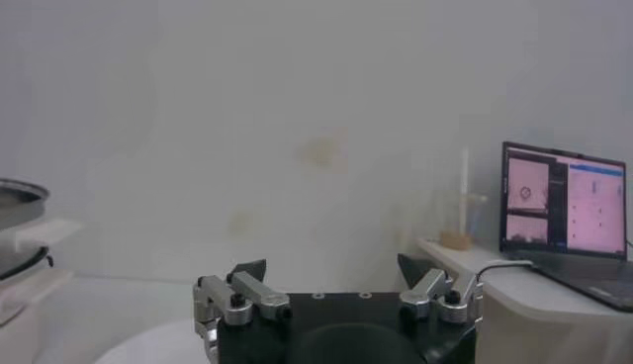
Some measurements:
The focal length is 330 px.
Please compute the straight-line distance between the surface at (207, 244) and the surface at (445, 21).
1) 50.7 inches
2) 29.0 inches
2
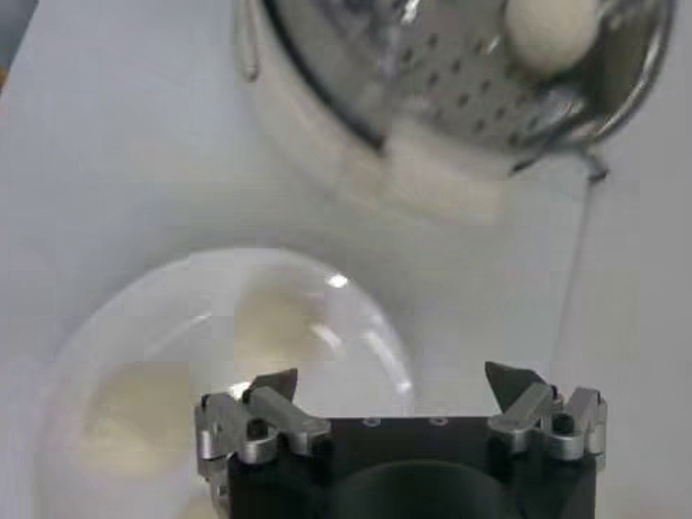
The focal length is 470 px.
Please compute the straight-line distance between the surface at (393, 281) and the surface at (668, 143).
1) 53.9 inches
2) 14.1 inches
3) 27.6 inches
2
